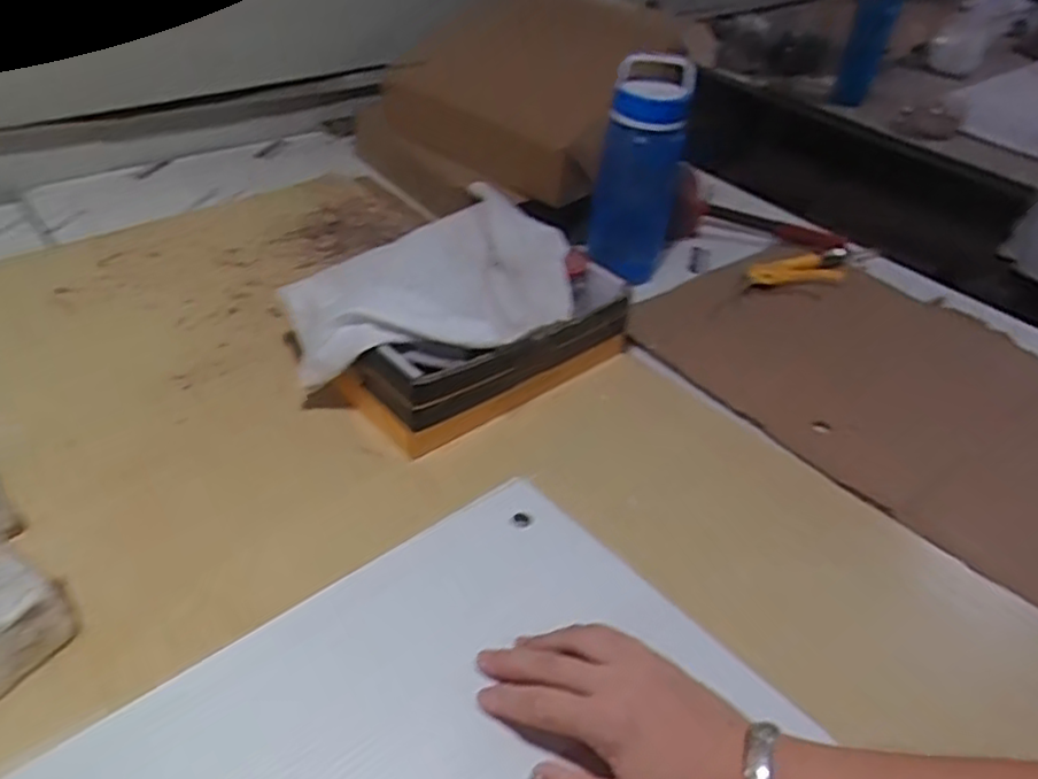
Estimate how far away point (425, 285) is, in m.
0.784
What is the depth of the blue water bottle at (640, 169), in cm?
100.6
